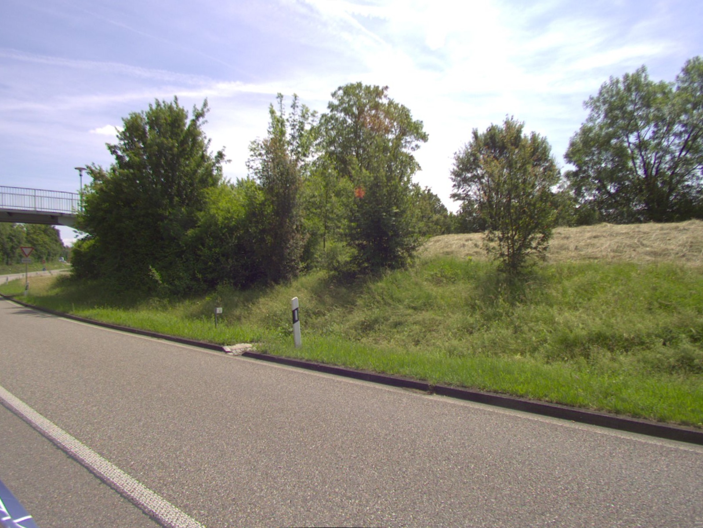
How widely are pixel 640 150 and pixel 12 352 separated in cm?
3570

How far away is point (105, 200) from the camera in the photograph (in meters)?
23.3

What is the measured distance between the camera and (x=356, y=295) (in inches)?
443

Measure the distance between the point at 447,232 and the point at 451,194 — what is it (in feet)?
58.3

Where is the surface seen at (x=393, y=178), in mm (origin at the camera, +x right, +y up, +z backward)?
(1312, 2623, -13875)

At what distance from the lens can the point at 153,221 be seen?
2002 cm

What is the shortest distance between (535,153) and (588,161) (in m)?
28.2

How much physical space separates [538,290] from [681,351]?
3.02m

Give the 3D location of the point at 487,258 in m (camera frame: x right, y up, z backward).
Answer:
(3.96, 0.17, -12.94)

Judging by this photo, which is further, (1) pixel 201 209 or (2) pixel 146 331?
(1) pixel 201 209

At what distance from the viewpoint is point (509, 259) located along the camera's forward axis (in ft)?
36.4

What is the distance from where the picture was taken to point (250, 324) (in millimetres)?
11471

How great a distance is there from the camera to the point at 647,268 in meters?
9.17

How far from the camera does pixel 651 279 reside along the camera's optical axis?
8.41 m

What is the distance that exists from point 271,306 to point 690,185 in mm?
27989

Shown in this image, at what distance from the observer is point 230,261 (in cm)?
1658

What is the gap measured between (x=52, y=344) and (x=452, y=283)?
29.7 feet

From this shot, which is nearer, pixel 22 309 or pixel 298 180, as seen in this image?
pixel 298 180

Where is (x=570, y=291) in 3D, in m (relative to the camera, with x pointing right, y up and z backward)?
(4.46, -0.54, -9.13)

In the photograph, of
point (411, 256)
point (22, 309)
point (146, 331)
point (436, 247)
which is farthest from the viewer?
point (22, 309)

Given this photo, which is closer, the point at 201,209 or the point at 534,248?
the point at 534,248

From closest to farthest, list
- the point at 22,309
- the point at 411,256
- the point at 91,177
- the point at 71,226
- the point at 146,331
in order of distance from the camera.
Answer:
the point at 146,331 < the point at 411,256 < the point at 22,309 < the point at 91,177 < the point at 71,226

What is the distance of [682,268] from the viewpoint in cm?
882
